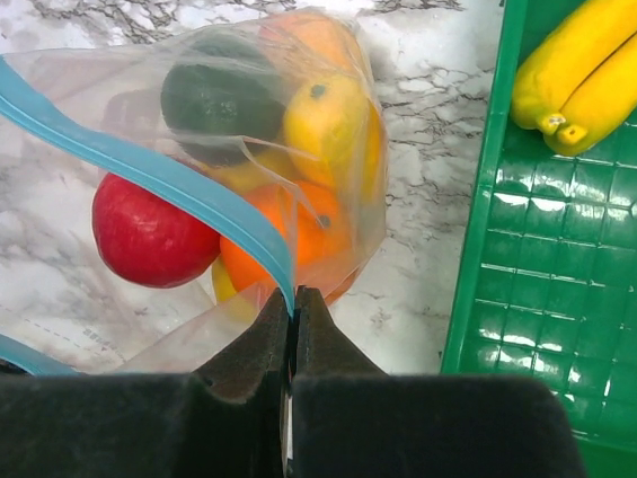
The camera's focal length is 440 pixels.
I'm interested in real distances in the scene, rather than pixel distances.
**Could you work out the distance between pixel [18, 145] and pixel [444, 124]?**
About 36.9 cm apart.

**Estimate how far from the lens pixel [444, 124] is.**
Its depth is about 32.2 cm.

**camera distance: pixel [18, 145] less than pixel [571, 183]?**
nope

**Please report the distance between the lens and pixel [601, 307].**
Its depth is about 31.0 cm.

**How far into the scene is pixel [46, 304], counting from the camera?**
Roughly 40.4 cm from the viewpoint.

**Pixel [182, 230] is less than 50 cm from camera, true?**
yep

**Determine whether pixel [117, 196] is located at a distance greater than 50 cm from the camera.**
nope

